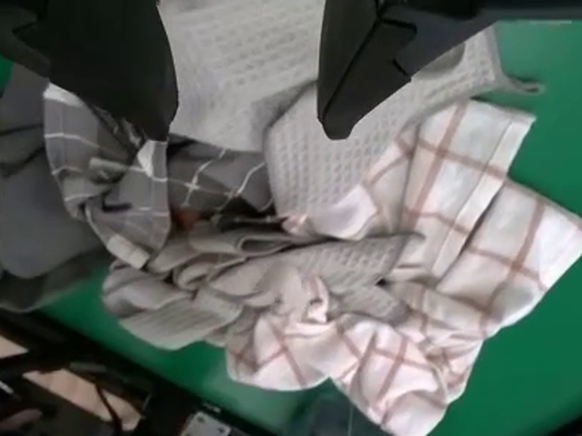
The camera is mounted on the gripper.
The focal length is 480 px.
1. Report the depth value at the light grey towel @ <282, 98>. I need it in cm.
Approx. 29 cm
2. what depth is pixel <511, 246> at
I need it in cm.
Approx. 36 cm
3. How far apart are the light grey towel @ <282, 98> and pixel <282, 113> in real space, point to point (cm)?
Approx. 1 cm
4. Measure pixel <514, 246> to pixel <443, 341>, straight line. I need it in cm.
Approx. 13 cm
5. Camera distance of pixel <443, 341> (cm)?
Approx. 44 cm
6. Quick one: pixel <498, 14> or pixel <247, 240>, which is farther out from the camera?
Pixel <247, 240>
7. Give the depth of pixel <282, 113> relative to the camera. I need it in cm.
Approx. 29 cm
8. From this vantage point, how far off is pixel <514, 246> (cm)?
Approx. 36 cm
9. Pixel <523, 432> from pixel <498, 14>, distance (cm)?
Approx. 61 cm
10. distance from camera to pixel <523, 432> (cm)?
Approx. 53 cm
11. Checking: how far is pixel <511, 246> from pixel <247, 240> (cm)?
Approx. 20 cm
